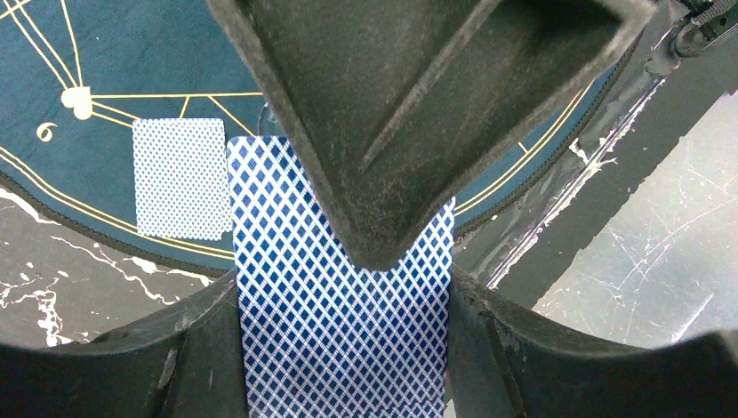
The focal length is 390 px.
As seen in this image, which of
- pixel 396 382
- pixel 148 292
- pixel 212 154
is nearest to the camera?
pixel 396 382

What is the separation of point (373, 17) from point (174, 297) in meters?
0.320

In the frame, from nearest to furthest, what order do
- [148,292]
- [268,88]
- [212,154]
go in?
[268,88]
[212,154]
[148,292]

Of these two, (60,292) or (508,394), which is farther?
(60,292)

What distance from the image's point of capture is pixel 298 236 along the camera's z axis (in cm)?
10.2

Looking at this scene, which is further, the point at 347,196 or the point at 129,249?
the point at 129,249

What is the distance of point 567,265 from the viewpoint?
365mm

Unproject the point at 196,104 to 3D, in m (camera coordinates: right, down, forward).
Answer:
(-0.124, -0.075, 0.273)

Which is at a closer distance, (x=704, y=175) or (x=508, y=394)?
(x=508, y=394)

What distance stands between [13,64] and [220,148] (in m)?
0.141

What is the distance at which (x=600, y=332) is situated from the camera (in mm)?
396

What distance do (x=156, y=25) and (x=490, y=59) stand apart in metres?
0.264

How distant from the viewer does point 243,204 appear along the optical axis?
0.098m

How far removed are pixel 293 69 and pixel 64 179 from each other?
0.293 metres

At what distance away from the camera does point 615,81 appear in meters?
0.320

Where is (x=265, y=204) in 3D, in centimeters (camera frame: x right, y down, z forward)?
(-2.7, -0.1, 9.9)

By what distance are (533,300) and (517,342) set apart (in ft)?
1.087

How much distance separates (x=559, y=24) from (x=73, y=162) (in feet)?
1.049

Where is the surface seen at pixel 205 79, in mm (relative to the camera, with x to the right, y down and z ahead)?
(-116, -92, 269)

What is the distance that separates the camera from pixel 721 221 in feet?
1.240

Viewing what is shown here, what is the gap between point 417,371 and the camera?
0.121 m

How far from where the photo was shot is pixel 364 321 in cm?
11.1

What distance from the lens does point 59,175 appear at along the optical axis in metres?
0.271
